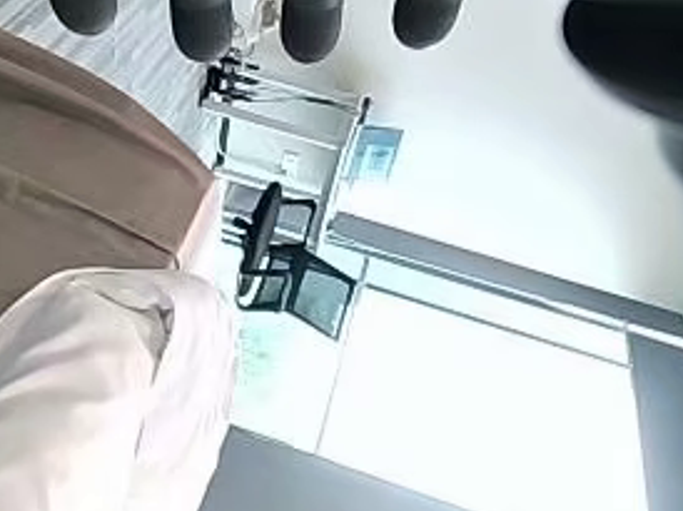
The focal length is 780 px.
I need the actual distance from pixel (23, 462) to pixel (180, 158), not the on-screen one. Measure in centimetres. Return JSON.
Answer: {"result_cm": 46.0}
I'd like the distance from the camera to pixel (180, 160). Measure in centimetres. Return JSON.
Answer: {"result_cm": 100.1}
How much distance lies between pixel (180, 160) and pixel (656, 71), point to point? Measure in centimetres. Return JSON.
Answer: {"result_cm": 96.1}
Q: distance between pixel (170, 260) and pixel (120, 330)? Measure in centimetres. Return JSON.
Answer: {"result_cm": 12.2}
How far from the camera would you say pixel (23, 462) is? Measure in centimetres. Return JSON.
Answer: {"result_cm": 66.3}
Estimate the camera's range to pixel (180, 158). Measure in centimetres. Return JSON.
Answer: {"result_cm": 100.4}
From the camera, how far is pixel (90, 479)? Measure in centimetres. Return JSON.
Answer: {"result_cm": 71.6}
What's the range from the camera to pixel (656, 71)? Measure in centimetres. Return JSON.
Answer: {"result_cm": 7.8}
